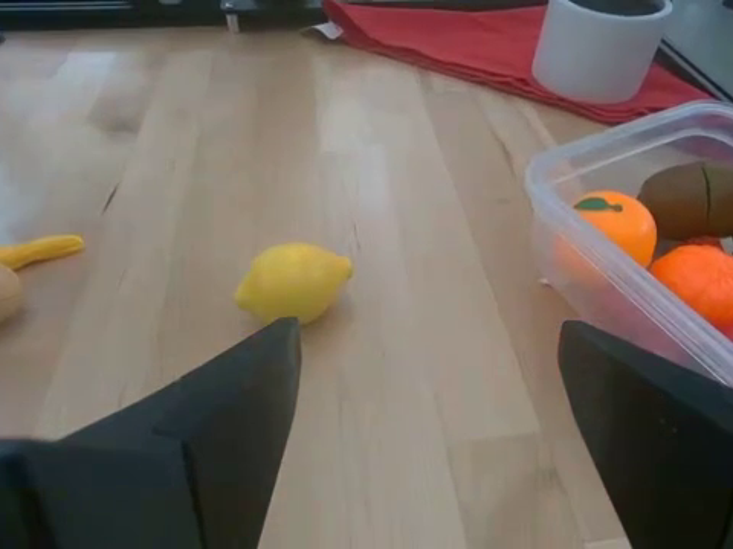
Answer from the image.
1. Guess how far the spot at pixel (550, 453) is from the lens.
23 centimeters
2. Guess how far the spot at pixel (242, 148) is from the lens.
39 centimeters
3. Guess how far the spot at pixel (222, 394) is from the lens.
7 centimeters
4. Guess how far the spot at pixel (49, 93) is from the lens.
44 centimeters
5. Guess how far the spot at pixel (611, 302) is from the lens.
24 centimeters
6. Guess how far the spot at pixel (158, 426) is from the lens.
6 centimeters
